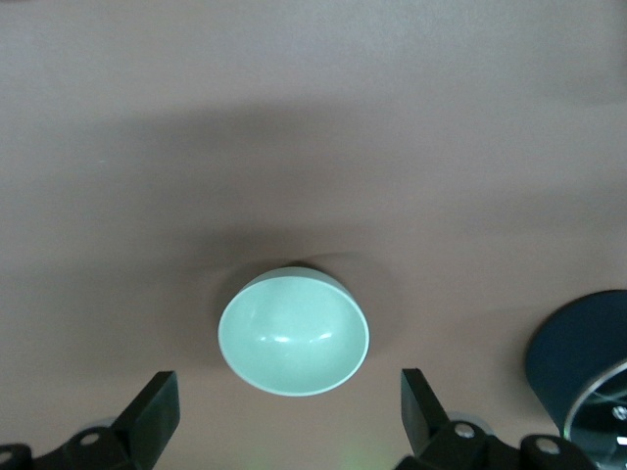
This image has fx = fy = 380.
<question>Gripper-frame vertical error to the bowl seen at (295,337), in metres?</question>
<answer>Down: 0.069 m.</answer>
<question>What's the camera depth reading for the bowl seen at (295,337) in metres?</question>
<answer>0.386 m.</answer>
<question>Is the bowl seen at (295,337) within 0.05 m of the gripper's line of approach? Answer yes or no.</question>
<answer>No.</answer>
